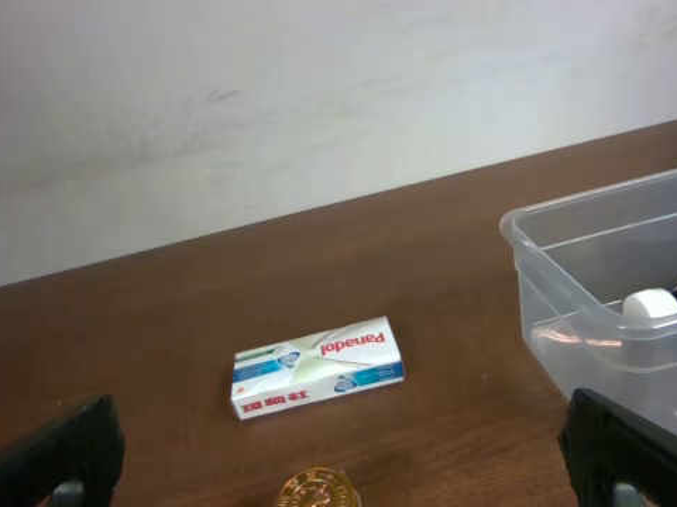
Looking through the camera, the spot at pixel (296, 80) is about 57 centimetres away.
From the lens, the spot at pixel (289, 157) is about 61 centimetres away.
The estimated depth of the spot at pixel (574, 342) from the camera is 26 centimetres.
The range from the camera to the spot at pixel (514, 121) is 62 centimetres.
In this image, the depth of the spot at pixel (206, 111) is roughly 57 centimetres.
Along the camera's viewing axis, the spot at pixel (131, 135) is 57 centimetres out.
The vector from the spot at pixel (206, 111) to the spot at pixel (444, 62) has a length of 30 centimetres.
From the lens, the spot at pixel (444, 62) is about 57 centimetres away.
